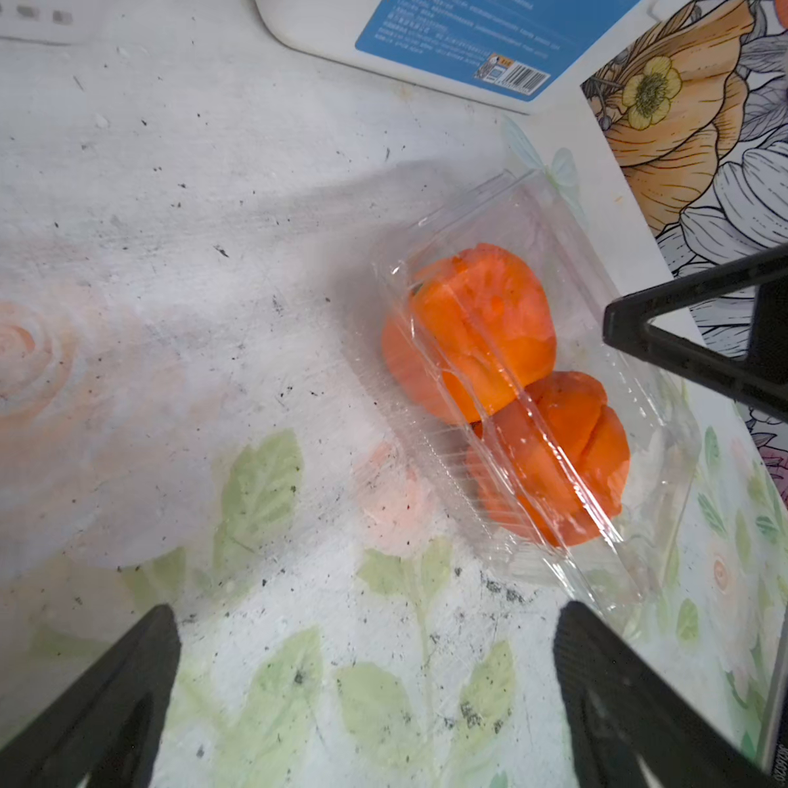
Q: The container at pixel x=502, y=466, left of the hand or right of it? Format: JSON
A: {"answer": "right"}
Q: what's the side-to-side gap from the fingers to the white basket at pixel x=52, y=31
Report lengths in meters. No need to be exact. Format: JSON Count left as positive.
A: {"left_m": 0.12}
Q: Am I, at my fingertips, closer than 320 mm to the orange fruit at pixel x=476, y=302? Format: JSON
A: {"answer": true}
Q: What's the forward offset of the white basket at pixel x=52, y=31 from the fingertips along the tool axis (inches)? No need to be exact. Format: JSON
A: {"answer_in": 6}
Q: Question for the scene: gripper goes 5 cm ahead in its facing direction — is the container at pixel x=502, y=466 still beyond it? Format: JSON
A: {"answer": true}
